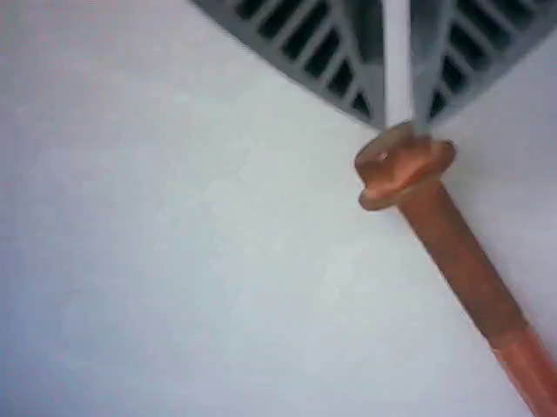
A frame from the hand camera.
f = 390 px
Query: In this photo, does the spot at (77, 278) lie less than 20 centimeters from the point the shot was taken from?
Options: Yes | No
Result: Yes
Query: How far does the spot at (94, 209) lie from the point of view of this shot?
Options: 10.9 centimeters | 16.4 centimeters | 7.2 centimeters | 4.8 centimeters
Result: 16.4 centimeters
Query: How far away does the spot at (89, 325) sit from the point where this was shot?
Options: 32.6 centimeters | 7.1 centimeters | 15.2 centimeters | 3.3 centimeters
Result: 15.2 centimeters
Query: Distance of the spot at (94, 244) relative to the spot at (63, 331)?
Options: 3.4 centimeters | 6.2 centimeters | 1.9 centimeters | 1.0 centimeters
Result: 3.4 centimeters
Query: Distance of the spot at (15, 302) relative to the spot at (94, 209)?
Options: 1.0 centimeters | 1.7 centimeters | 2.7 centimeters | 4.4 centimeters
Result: 4.4 centimeters
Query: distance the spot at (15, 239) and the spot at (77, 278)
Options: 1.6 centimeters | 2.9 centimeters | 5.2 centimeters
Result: 2.9 centimeters
